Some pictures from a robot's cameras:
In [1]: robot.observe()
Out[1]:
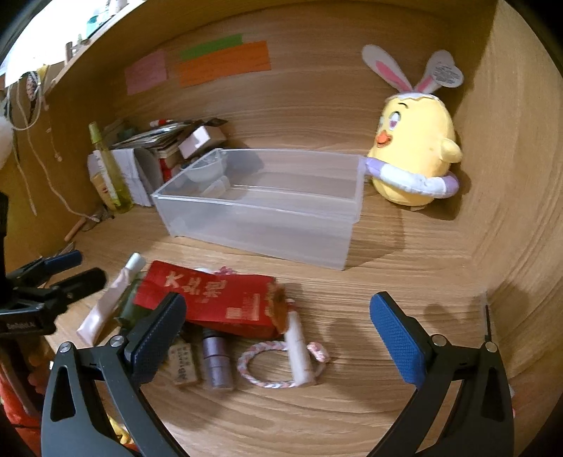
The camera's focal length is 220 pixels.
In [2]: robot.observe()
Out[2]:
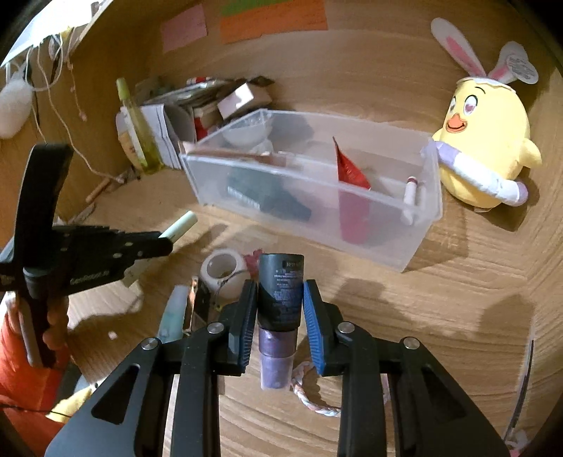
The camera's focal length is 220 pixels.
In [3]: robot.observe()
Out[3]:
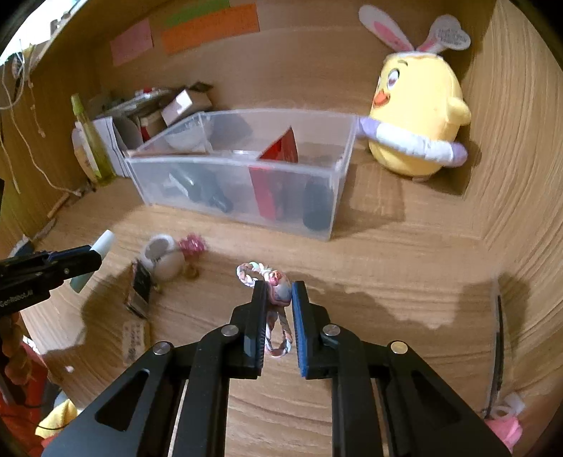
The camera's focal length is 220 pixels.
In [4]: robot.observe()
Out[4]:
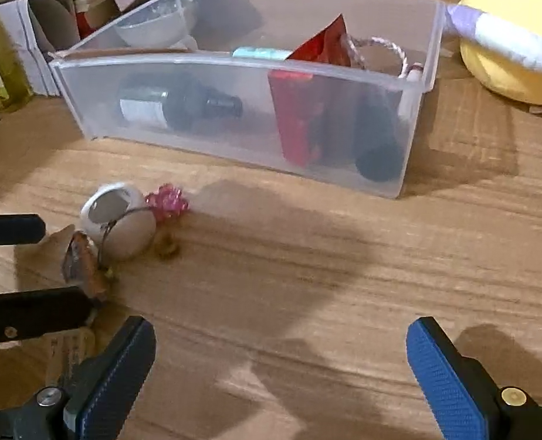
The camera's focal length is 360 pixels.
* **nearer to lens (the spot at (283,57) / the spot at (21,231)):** The spot at (21,231)
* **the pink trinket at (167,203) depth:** 0.20 m
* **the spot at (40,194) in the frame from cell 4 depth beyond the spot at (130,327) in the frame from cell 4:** 0.14 m
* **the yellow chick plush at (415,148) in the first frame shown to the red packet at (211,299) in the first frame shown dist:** 0.29 m
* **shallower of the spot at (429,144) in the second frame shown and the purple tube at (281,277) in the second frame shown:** The purple tube at (281,277) in the second frame shown
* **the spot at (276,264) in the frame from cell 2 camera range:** 0.11 m
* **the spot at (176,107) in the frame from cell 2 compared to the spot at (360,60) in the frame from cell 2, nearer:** The spot at (360,60) in the frame from cell 2
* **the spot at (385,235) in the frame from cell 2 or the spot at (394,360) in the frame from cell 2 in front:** The spot at (394,360) in the frame from cell 2
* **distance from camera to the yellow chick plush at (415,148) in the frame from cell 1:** 0.22 m
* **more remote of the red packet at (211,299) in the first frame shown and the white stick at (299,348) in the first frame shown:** The red packet
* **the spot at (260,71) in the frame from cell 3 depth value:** 0.32 m
